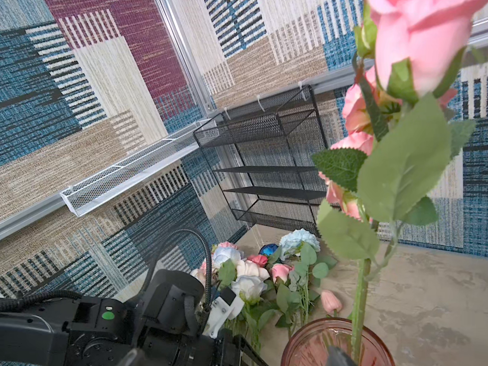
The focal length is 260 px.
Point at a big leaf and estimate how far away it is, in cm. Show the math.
Location: (401, 171)
Opposite edges: (384, 139), (434, 186)
Apparent size = sqrt((434 - 384)^2 + (186 - 139)^2) = 69 px
Real size ≈ 4.2 cm
Depth = focal length * real size / apparent size = 260 * 4.2 / 69 = 15.8 cm
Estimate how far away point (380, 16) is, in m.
0.14
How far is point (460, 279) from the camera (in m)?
0.49
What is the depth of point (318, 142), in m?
0.65
